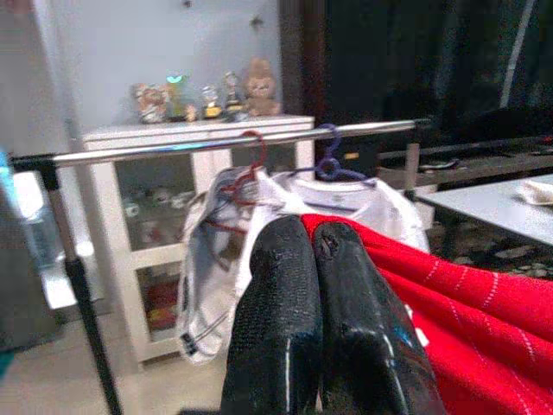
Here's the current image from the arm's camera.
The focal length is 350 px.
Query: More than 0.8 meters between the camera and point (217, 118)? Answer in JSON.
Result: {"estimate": true}
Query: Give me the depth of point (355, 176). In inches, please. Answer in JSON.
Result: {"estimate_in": 27.1}
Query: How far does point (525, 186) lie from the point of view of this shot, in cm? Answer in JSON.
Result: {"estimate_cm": 83.9}
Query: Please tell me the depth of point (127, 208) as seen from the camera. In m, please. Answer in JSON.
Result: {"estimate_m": 1.112}
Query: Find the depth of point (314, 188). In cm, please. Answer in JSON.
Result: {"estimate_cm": 72.3}
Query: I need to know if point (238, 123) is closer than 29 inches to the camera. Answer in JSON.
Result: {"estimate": false}
